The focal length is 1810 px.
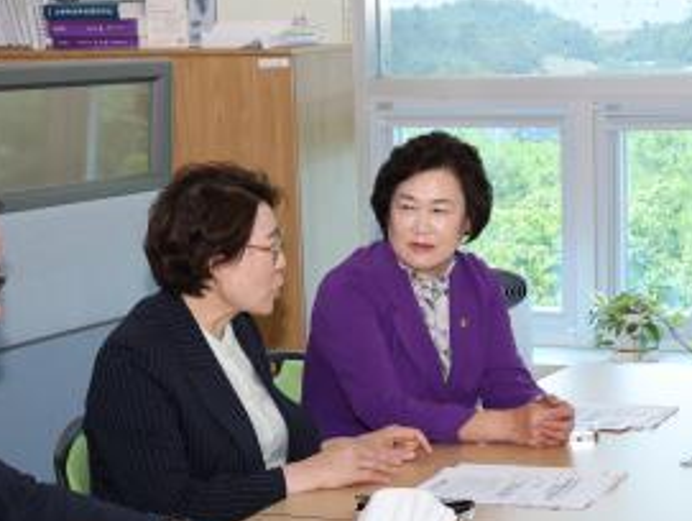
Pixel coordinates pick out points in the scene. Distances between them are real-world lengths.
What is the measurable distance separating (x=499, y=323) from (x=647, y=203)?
1.90m

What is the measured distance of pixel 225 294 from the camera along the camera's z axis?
11.2 feet

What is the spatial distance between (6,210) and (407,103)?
237 cm

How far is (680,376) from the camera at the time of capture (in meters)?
4.20

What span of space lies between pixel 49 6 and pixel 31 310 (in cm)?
194

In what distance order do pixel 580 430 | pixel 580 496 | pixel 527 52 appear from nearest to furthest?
pixel 580 496 < pixel 580 430 < pixel 527 52

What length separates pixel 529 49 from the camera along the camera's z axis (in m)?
5.96

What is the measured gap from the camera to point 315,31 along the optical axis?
19.7 ft

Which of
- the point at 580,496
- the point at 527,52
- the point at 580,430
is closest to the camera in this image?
the point at 580,496

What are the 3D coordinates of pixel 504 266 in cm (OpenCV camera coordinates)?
(53, 2, 609)

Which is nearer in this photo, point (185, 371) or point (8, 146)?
point (185, 371)

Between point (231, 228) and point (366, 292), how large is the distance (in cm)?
61

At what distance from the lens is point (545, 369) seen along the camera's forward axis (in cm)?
565

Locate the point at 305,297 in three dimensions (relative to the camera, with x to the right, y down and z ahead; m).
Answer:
(-0.12, 0.11, 5.54)

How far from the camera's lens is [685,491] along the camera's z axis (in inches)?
123

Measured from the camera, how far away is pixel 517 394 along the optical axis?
13.3ft

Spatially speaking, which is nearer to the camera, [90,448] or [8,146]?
[90,448]

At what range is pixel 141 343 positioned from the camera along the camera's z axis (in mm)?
3281

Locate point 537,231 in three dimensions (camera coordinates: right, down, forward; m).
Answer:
(0.64, -0.10, 6.01)

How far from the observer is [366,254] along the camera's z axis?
399 cm

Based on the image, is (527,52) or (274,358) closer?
(274,358)

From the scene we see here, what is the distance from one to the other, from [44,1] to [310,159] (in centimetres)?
98

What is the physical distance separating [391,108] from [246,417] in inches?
114
